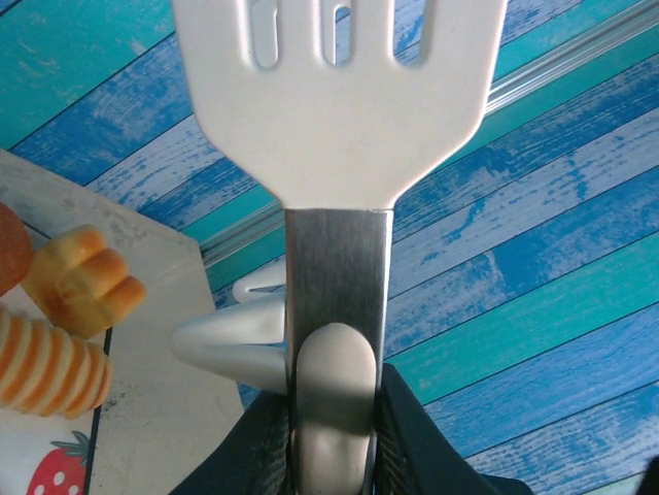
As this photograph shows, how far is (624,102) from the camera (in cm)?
60.8

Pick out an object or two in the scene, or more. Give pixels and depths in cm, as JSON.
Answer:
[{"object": "ridged loaf", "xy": [82, 284], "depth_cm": 34.9}]

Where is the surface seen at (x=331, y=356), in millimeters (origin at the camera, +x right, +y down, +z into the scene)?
(0, 20, 75)

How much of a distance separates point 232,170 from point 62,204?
0.773ft

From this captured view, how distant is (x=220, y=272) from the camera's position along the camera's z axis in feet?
2.513

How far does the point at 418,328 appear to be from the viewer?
0.613 m

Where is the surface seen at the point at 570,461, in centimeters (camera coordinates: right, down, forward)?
(30.3, 26.9, 50.2)

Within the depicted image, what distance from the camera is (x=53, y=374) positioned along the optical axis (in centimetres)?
30.8

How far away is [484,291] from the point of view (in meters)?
0.597

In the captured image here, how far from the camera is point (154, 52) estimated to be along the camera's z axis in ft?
1.360

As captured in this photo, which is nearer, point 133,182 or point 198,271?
point 133,182

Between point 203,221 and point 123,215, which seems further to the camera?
point 203,221

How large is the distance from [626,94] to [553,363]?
1.399 feet

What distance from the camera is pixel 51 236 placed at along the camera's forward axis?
1.385 ft

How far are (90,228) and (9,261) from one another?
0.069 meters

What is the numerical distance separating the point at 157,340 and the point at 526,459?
49.8cm

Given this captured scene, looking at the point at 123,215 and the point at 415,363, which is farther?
the point at 415,363

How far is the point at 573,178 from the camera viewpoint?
0.602 m
